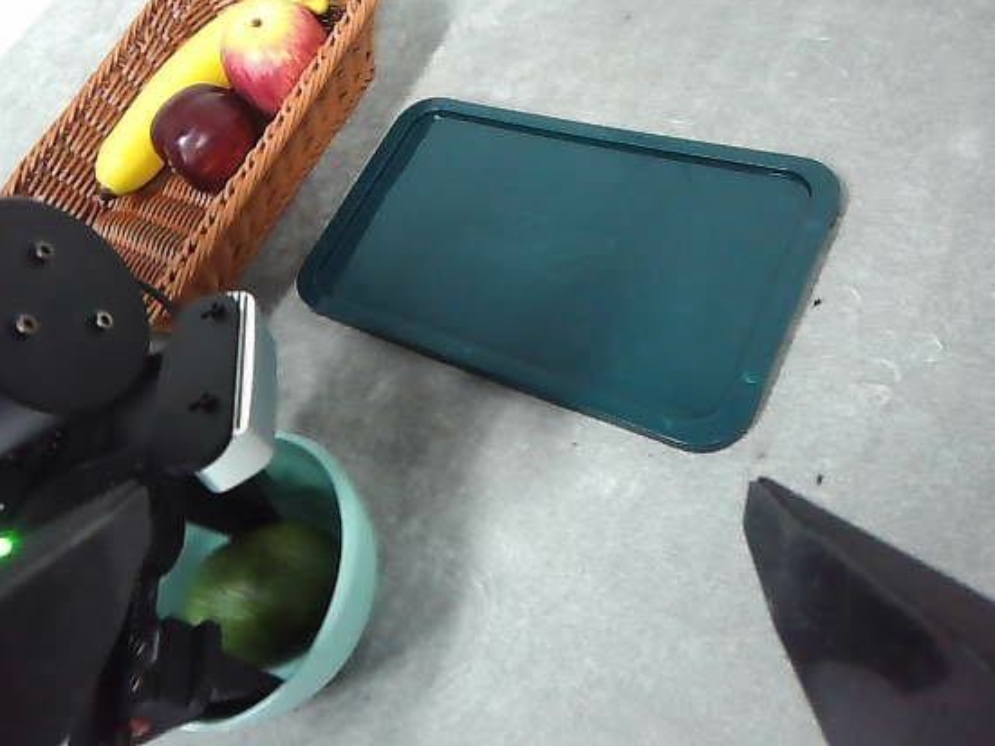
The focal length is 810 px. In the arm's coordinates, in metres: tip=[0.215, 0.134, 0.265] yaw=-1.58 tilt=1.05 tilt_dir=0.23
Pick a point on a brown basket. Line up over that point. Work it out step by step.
Brown basket: at (297, 96)
Spot straight below the gripper: below the image
Gap right in the image ≈ -0.155 m
Gap up in the image ≈ 0.336 m
Image right, in the arm's axes = (cos(yaw), sin(yaw)) = (cos(-1.58), sin(-1.58)) = (-0.009, -1.000)
Image up, in the arm's axes = (-sin(yaw), cos(yaw)) = (1.000, -0.009)
Move = gap right × image right + gap up × image up = -0.155 × (-0.009, -1.000) + 0.336 × (1.000, -0.009) = (0.337, 0.152) m
Target = tip + move = (0.215, 0.134) + (0.337, 0.152) = (0.552, 0.286) m
Length of the move = √(0.337² + 0.152²) = 0.370 m
Lined up before moving (within 0.02 m)? 0.370 ≥ 0.02, so no
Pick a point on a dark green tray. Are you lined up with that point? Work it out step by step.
Dark green tray: at (576, 259)
Spot straight below the gripper: below the image
Gap right in the image ≈ -0.015 m
Gap up in the image ≈ 0.226 m
Image right, in the arm's axes = (cos(yaw), sin(yaw)) = (cos(-1.58), sin(-1.58)) = (-0.009, -1.000)
Image up, in the arm's axes = (-sin(yaw), cos(yaw)) = (1.000, -0.009)
Move = gap right × image right + gap up × image up = -0.015 × (-0.009, -1.000) + 0.226 × (1.000, -0.009) = (0.226, 0.013) m
Target = tip + move = (0.215, 0.134) + (0.226, 0.013) = (0.441, 0.147) m
Length of the move = √(0.226² + 0.013²) = 0.226 m
Lined up (within 0.02 m)? 0.226 ≥ 0.02, so no
